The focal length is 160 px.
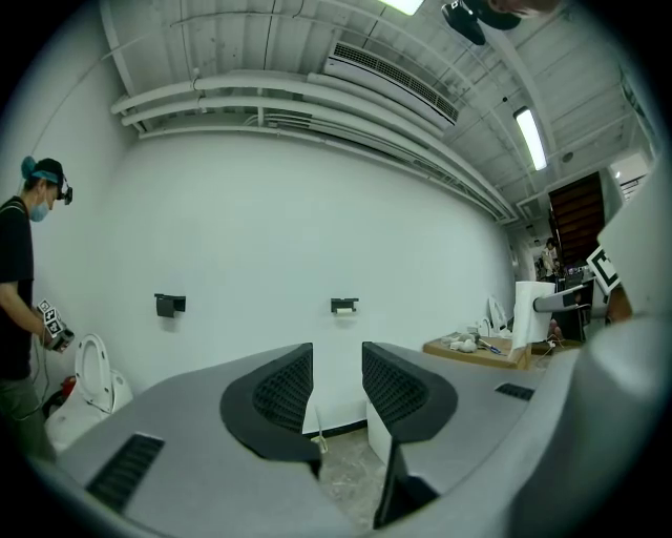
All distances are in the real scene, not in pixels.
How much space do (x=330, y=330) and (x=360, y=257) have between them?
1.977 ft

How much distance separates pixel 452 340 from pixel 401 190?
1.61 meters

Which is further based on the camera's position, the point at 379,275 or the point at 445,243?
the point at 445,243

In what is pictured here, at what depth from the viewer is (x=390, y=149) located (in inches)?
57.57

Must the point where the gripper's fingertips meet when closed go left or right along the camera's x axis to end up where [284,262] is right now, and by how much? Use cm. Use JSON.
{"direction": "left", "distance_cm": 37.2}

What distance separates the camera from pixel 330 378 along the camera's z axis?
1.03 meters

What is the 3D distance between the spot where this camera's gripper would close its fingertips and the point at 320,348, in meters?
1.08

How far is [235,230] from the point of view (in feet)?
3.19

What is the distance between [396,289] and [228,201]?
1.52 metres

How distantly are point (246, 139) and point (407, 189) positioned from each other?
1727 millimetres

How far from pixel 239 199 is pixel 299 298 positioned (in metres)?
0.86

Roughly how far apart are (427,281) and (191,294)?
6.518ft

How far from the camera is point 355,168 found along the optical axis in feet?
4.60

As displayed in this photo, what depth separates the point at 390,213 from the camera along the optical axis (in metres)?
1.44

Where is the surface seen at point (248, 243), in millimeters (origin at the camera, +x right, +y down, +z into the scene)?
(-603, -160, 991)

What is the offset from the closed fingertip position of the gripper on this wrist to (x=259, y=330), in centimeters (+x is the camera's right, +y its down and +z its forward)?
(-51.1, 36.3, 82.3)

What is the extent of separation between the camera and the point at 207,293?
0.85m

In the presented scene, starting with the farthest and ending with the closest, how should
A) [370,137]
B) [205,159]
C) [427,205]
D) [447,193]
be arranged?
[447,193], [427,205], [370,137], [205,159]

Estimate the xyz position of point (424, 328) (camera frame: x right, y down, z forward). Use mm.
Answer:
(865, 609, 1387)

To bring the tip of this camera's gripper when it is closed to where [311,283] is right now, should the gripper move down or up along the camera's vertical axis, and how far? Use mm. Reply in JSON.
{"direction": "down", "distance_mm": 62}

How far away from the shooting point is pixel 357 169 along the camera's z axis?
4.617 feet

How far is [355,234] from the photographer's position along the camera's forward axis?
1271mm

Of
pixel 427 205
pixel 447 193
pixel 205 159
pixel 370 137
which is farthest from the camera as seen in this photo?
pixel 447 193

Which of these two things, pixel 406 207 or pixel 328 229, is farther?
pixel 406 207

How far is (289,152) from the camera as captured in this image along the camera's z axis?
1.20 m

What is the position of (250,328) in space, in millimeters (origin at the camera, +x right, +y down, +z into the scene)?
(-561, 400, 914)
